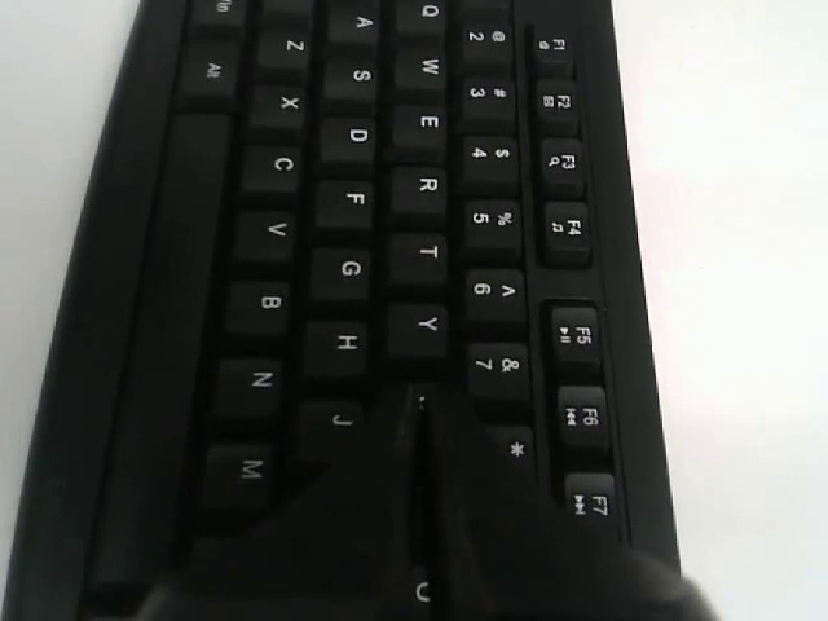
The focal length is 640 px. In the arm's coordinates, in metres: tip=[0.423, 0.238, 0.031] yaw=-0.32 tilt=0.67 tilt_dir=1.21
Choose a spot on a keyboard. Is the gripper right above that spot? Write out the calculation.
Keyboard: at (352, 197)
Spot straight below the gripper: (414, 467)
Gap right in the image ≈ -0.017 m
Gap up in the image ≈ 0.066 m
Image right, in the arm's axes = (cos(yaw), sin(yaw)) = (cos(-0.32), sin(-0.32)) = (0.949, -0.315)
Image up, in the arm's axes = (-sin(yaw), cos(yaw)) = (0.315, 0.949)
Move = gap right × image right + gap up × image up = -0.017 × (0.949, -0.315) + 0.066 × (0.315, 0.949) = (0.005, 0.068) m
New position = tip + move = (0.423, 0.238) + (0.005, 0.068) = (0.428, 0.306) m
Length of the move = √(0.005² + 0.068²) = 0.068 m
Lined up (within 0.02 m)? 0.068 ≥ 0.02, so no
